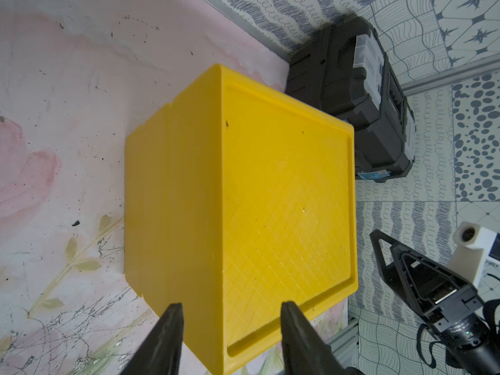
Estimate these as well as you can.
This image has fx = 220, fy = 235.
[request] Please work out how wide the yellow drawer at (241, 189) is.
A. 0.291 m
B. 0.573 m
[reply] A.
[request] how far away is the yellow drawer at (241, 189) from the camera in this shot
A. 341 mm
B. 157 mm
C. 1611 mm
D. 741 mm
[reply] B.
